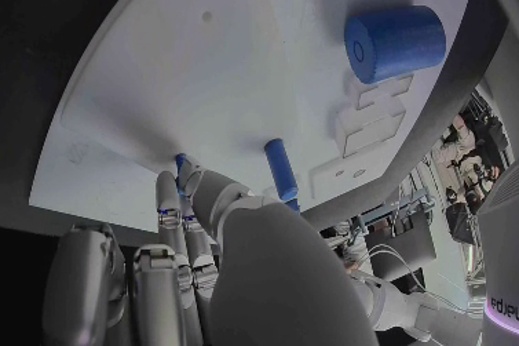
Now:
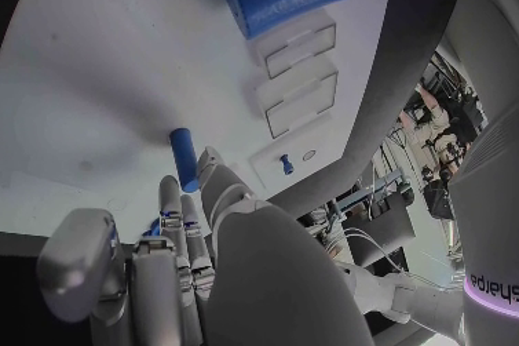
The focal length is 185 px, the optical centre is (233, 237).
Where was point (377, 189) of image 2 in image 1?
[402, 206]
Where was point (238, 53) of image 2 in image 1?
[337, 82]
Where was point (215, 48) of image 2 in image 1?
[322, 75]
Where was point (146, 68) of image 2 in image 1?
[263, 76]
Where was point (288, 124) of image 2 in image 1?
[357, 147]
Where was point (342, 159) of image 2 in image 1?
[381, 177]
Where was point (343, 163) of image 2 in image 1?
[381, 181]
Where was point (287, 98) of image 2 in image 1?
[364, 128]
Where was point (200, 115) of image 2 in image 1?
[290, 128]
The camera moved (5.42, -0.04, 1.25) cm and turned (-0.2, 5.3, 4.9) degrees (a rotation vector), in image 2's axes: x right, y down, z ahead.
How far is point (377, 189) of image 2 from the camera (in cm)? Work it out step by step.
Match in image 1: (402, 206)
Lens distortion: too large to triangulate
Depth by eye ≈ 119.0 cm
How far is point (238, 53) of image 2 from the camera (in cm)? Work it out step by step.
Match in image 1: (337, 82)
Lens distortion: too large to triangulate
Depth by eye ≈ 9.8 cm
